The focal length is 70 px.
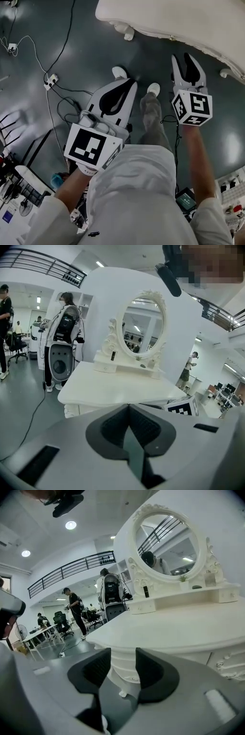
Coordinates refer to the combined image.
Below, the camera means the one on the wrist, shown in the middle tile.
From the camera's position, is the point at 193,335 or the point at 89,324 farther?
the point at 89,324

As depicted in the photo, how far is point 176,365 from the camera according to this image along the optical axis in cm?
90.1

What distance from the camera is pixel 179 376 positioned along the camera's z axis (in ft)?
3.064

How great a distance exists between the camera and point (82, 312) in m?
1.400

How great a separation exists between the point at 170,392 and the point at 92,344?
176.9 centimetres

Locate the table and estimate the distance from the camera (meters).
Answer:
(116, 386), 0.451 meters

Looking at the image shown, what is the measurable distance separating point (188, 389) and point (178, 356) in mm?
2546

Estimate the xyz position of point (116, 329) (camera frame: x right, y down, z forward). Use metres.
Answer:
(-0.048, -0.309, 0.560)

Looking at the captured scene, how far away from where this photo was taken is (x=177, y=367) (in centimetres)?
90.7

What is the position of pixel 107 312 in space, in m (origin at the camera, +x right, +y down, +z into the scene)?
(-0.332, -1.150, 1.357)

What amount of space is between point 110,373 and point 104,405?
308 millimetres

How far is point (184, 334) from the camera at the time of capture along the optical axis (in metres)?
0.776

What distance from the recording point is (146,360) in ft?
2.408

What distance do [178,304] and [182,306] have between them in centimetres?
6.6

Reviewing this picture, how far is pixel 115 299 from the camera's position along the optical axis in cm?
123.0

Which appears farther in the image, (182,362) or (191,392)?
(191,392)

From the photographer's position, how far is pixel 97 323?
148.9 centimetres

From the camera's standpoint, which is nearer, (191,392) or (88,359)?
(88,359)
